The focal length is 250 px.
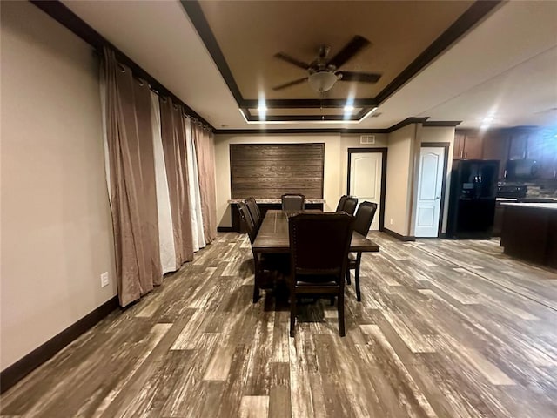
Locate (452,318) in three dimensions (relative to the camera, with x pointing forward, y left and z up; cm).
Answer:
(236, -166, -104)

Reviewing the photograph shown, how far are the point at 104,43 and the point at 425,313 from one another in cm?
386

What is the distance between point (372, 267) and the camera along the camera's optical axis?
12.1 ft

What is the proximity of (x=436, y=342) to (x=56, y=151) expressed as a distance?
10.8ft

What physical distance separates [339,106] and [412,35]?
2191 mm

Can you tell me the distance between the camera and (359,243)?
7.30 ft

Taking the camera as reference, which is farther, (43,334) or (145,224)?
(145,224)

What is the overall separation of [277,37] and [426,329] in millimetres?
3037

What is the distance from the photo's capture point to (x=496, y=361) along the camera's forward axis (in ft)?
5.87

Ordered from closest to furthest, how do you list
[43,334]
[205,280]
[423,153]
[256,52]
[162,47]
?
1. [43,334]
2. [162,47]
3. [256,52]
4. [205,280]
5. [423,153]

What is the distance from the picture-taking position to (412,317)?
237cm

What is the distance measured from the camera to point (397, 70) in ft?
10.1

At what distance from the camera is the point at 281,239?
2.34m

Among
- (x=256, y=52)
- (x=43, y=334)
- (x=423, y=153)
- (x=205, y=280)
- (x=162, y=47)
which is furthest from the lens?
(x=423, y=153)

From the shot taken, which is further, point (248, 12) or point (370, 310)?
point (370, 310)

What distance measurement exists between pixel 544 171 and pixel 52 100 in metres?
8.82

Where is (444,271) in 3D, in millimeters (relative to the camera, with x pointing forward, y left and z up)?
(3568, -2388, -896)

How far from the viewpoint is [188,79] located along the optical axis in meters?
2.99

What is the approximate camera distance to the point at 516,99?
3.80 meters

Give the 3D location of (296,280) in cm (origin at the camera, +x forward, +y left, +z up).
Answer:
(206, -15, -60)

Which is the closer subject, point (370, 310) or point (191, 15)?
point (191, 15)

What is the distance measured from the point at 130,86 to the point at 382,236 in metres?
5.41

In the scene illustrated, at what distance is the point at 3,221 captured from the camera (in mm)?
1480
